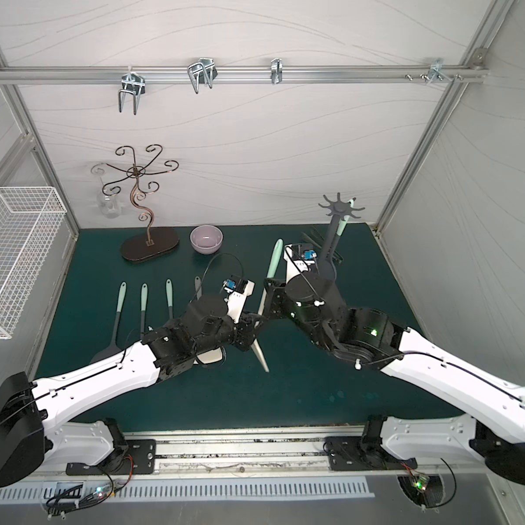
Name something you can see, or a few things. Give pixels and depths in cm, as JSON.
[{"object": "brown wire mug tree", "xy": [155, 244], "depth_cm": 115.9}, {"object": "pink bowl", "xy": [206, 239], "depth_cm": 114.3}, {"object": "metal bracket hook", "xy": [435, 71], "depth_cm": 78.6}, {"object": "small metal hook", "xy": [276, 74], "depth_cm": 79.5}]
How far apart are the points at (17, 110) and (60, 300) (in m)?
0.56
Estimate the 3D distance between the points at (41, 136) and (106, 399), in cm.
84.3
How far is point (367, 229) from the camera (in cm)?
126.6
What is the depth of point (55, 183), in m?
1.08
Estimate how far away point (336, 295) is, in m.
0.47
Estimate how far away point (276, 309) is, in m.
0.59
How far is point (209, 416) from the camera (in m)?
0.81
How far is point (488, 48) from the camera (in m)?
0.79
